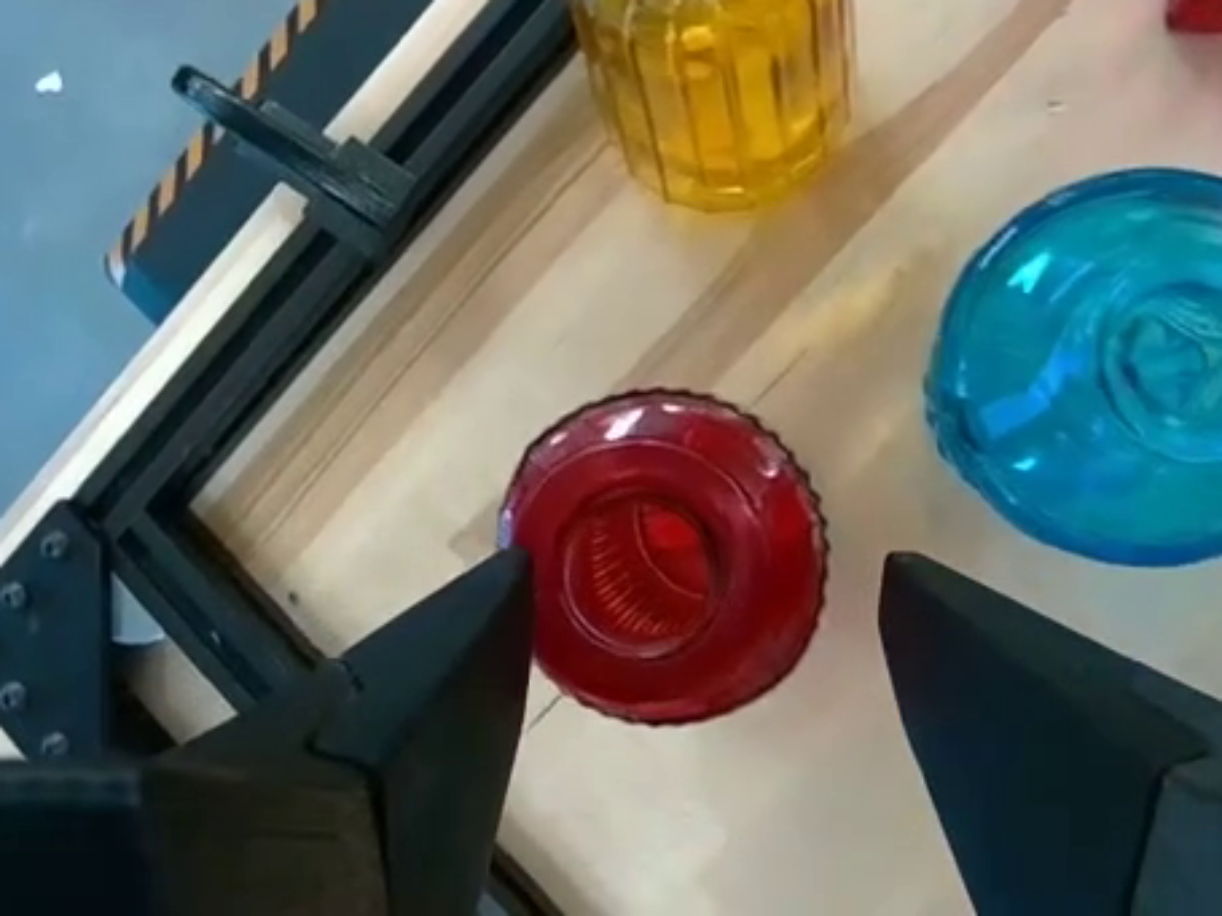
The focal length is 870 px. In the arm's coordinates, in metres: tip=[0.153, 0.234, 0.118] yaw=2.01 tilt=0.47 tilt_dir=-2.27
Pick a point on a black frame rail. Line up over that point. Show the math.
Black frame rail: at (277, 342)
Where the gripper would land: (722, 590)
Error right in the image ≈ -0.141 m
Error up in the image ≈ 0.057 m
Image right, in the arm's axes = (cos(yaw), sin(yaw)) = (cos(2.01), sin(2.01)) = (-0.425, 0.905)
Image up, in the arm's axes = (-sin(yaw), cos(yaw)) = (-0.905, -0.425)
Move = error right · image right + error up · image up = -0.141 · (-0.425, 0.905) + 0.057 · (-0.905, -0.425) = (0.008, -0.152) m
New position = tip + move = (0.153, 0.234) + (0.008, -0.152) = (0.161, 0.082) m
Length of the move = √(0.008² + (-0.152)²) = 0.152 m
Already lined up (within 0.02 m)? 0.152 ≥ 0.02, so no
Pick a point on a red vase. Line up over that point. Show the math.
Red vase: at (664, 554)
Where the gripper would land: (722, 590)
Error right in the image ≈ -0.005 m
Error up in the image ≈ 0.005 m
Image right, in the arm's axes = (cos(yaw), sin(yaw)) = (cos(2.01), sin(2.01)) = (-0.425, 0.905)
Image up, in the arm's axes = (-sin(yaw), cos(yaw)) = (-0.905, -0.425)
Move = error right · image right + error up · image up = -0.005 · (-0.425, 0.905) + 0.005 · (-0.905, -0.425) = (-0.002, -0.007) m
New position = tip + move = (0.153, 0.234) + (-0.002, -0.007) = (0.151, 0.227) m
Length of the move = √((-0.002)² + (-0.007)²) = 0.007 m
Already lined up (within 0.02 m)? 0.007 < 0.02, so yes
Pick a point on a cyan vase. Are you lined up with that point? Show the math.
Cyan vase: at (1148, 355)
Where the gripper would land: (722, 590)
Error right in the image ≈ 0.064 m
Error up in the image ≈ 0.034 m
Image right, in the arm's axes = (cos(yaw), sin(yaw)) = (cos(2.01), sin(2.01)) = (-0.425, 0.905)
Image up, in the arm's axes = (-sin(yaw), cos(yaw)) = (-0.905, -0.425)
Move = error right · image right + error up · image up = 0.064 · (-0.425, 0.905) + 0.034 · (-0.905, -0.425) = (-0.058, 0.043) m
New position = tip + move = (0.153, 0.234) + (-0.058, 0.043) = (0.095, 0.277) m
Length of the move = √((-0.058)² + 0.043²) = 0.072 m
Lined up (within 0.02 m)? 0.072 ≥ 0.02, so no
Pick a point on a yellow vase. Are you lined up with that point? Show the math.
Yellow vase: at (713, 63)
Where the gripper would land: (722, 590)
Error right in the image ≈ -0.006 m
Error up in the image ≈ 0.095 m
Image right, in the arm's axes = (cos(yaw), sin(yaw)) = (cos(2.01), sin(2.01)) = (-0.425, 0.905)
Image up, in the arm's axes = (-sin(yaw), cos(yaw)) = (-0.905, -0.425)
Move = error right · image right + error up · image up = -0.006 · (-0.425, 0.905) + 0.095 · (-0.905, -0.425) = (-0.083, -0.046) m
New position = tip + move = (0.153, 0.234) + (-0.083, -0.046) = (0.070, 0.188) m
Length of the move = √((-0.083)² + (-0.046)²) = 0.095 m
Lined up (within 0.02 m)? 0.095 ≥ 0.02, so no
